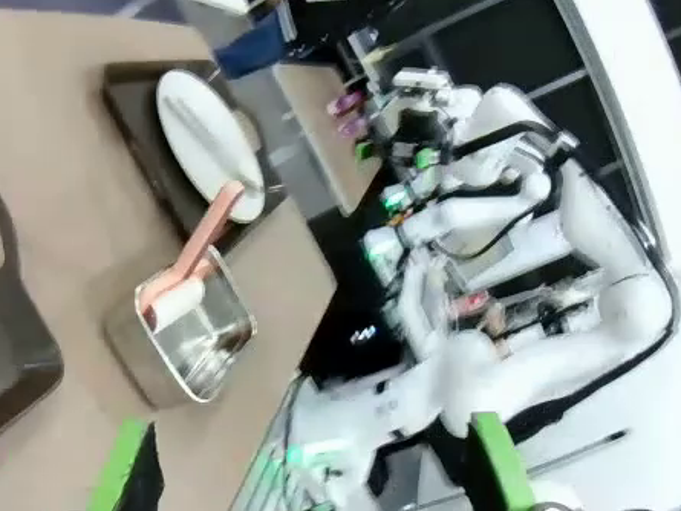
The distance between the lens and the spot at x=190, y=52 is 93.1 centimeters.
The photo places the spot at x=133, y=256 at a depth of 56.2 centimeters.
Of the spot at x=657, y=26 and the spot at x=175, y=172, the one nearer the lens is the spot at x=175, y=172.
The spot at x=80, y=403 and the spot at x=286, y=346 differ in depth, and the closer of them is the spot at x=80, y=403.
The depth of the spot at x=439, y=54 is 396.5 centimeters.
